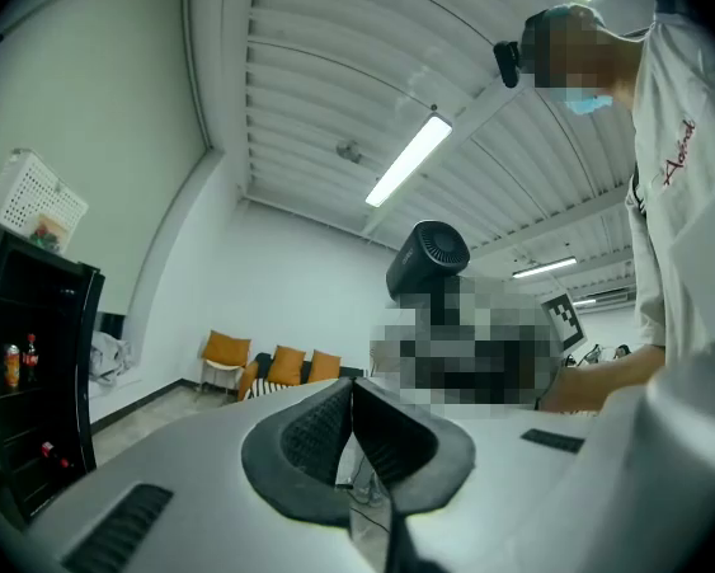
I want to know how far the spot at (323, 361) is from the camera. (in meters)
About 2.473 meters.
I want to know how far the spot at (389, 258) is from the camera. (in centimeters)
About 338.7 centimeters.
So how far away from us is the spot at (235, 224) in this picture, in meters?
About 2.416 meters.
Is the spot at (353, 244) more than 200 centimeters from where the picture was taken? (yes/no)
Yes.
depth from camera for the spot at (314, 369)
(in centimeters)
About 235.7 centimeters.
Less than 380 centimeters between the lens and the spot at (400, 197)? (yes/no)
Yes.
